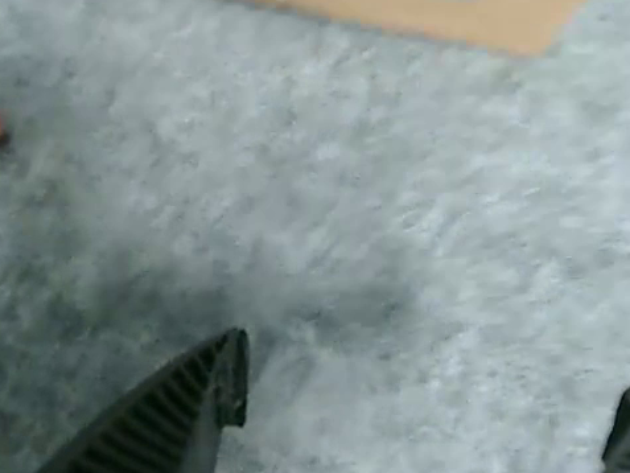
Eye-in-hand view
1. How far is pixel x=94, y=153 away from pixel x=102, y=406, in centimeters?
About 7.5cm.
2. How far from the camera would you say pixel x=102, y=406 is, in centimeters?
About 15.3cm.
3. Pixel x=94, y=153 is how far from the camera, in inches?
About 7.0in.
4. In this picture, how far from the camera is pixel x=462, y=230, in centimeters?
About 18.7cm.
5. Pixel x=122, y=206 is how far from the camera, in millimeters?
About 174mm.
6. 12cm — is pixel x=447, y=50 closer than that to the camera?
No.
